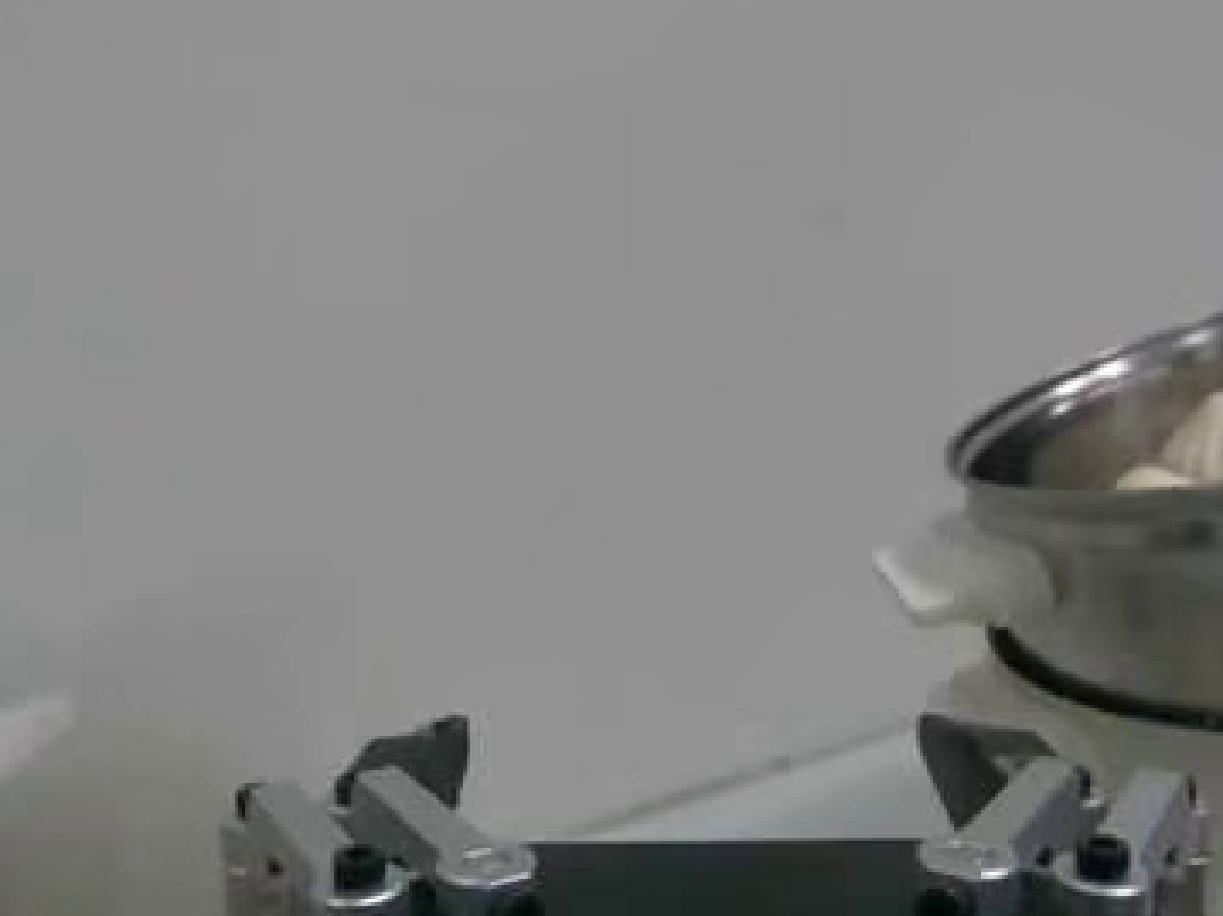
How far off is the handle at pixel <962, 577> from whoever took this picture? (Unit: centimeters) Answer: About 36.7 cm.
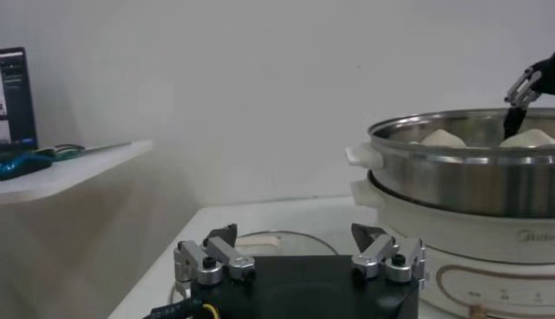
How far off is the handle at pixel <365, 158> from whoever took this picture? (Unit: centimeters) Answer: About 38.7 cm.
